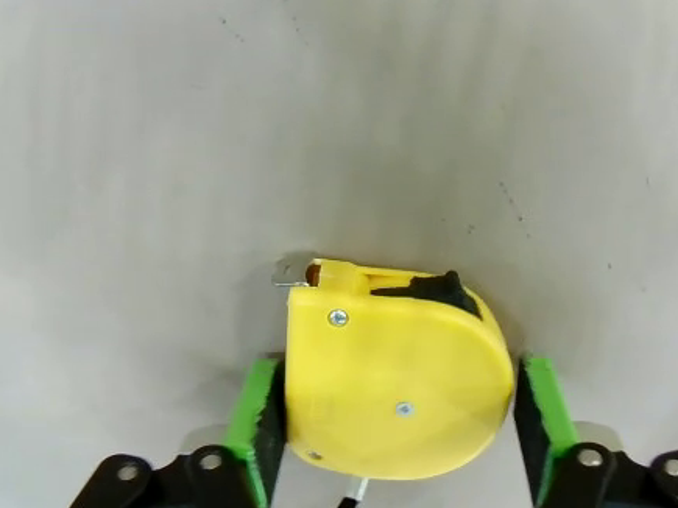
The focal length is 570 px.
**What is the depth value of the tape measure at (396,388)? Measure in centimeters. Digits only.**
12.3

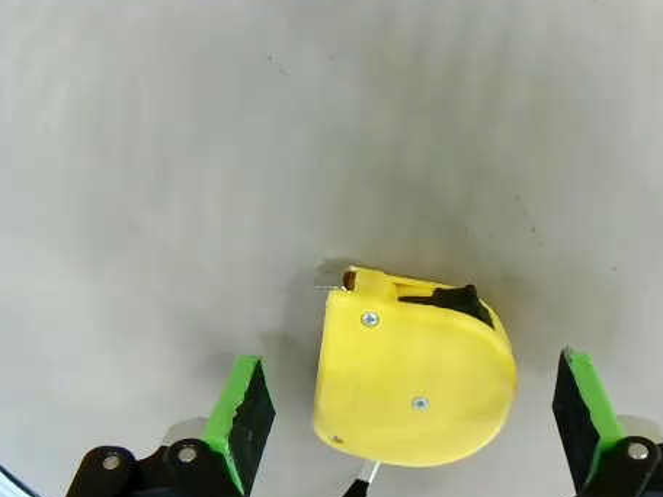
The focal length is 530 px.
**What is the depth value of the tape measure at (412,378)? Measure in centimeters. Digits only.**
13.5

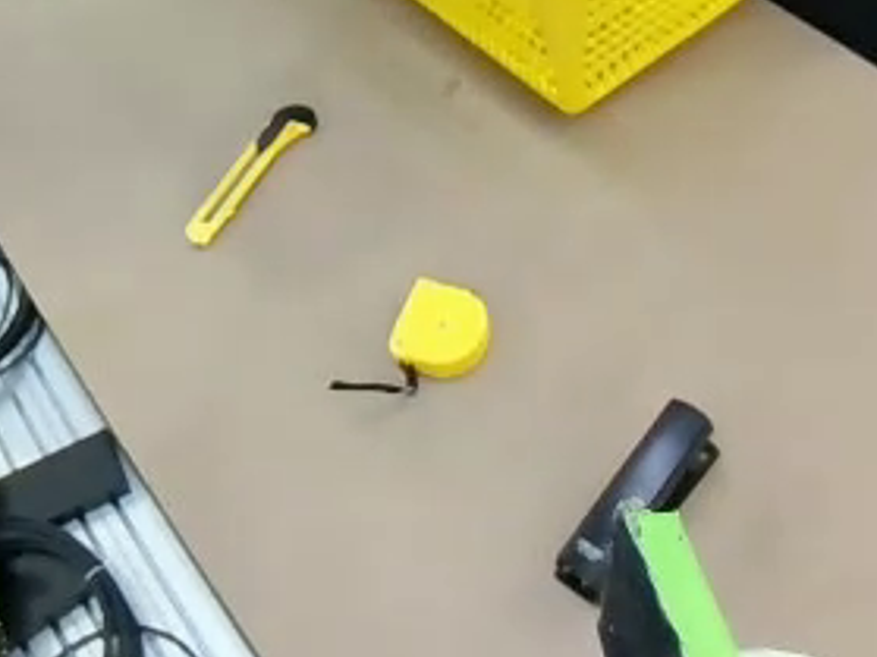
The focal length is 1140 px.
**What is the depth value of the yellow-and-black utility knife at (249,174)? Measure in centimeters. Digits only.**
86.0

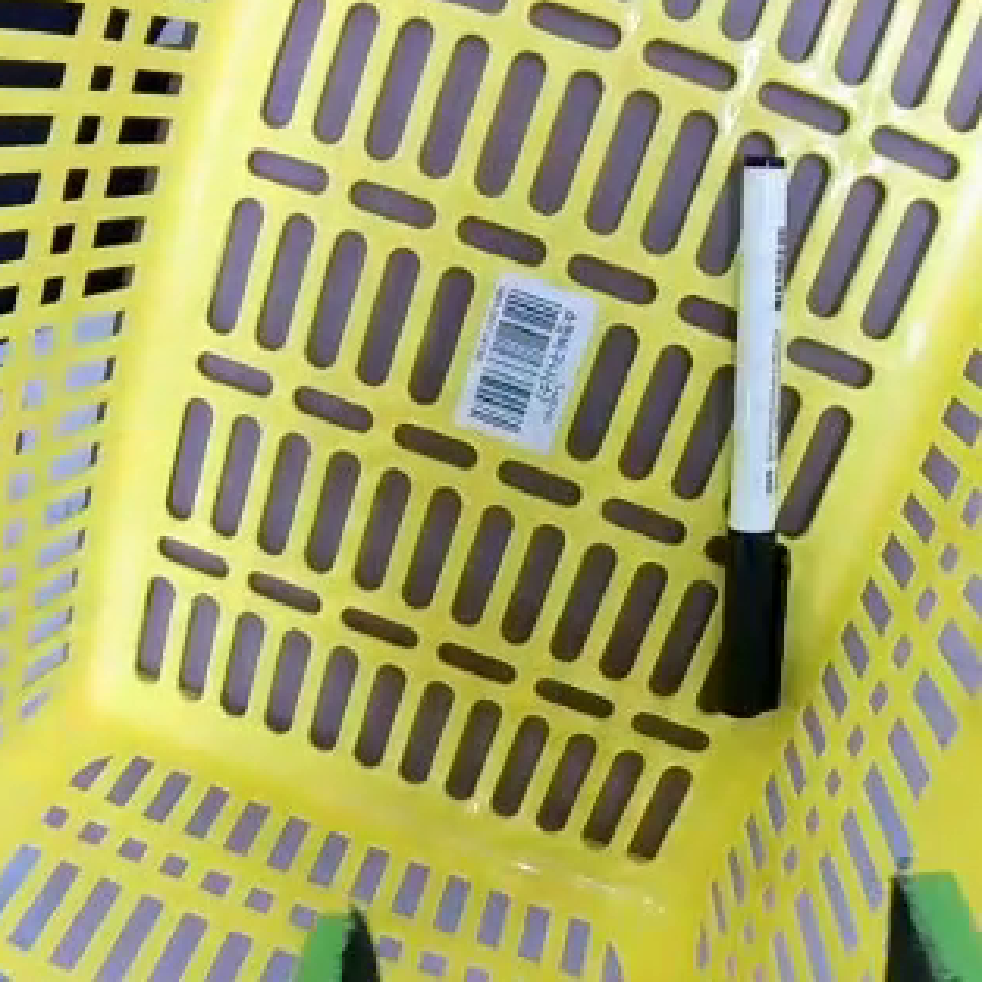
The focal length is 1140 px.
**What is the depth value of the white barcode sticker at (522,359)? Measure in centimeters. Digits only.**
26.8

